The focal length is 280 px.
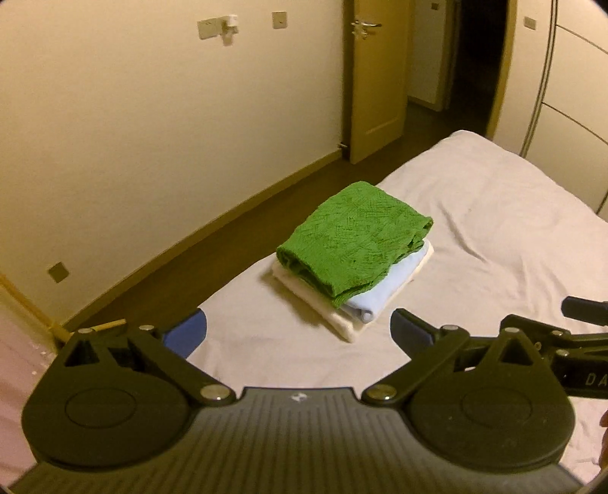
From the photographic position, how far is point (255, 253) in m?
1.54

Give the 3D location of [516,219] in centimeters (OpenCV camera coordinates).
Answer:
(62.4, -7.9, 65.6)

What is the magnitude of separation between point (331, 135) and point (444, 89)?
195.9 centimetres

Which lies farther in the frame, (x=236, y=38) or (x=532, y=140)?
(x=532, y=140)

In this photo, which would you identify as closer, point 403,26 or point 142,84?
point 142,84

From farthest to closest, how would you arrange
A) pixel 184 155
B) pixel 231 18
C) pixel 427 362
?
pixel 184 155, pixel 231 18, pixel 427 362

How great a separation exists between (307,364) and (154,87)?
1109mm

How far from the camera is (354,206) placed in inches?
22.94

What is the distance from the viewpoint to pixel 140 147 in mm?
1002

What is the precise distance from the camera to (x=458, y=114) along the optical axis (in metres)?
2.81

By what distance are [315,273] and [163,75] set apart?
1.01 meters

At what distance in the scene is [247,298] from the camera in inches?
22.24

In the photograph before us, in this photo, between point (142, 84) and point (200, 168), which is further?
point (200, 168)

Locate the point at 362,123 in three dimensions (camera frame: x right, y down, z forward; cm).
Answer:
(41.5, -86.0, 183.7)

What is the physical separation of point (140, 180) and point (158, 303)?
0.63m

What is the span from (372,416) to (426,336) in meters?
0.05

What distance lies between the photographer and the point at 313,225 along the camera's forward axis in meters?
0.54

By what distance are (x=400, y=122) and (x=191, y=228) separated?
190.3cm

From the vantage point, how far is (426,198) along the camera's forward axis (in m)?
0.76

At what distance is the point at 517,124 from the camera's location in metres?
1.45

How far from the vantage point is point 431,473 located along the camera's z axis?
0.116 feet

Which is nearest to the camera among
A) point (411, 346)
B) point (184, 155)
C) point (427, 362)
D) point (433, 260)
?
point (427, 362)

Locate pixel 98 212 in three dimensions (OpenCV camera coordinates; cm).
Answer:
(-89.7, -14.7, 100.2)
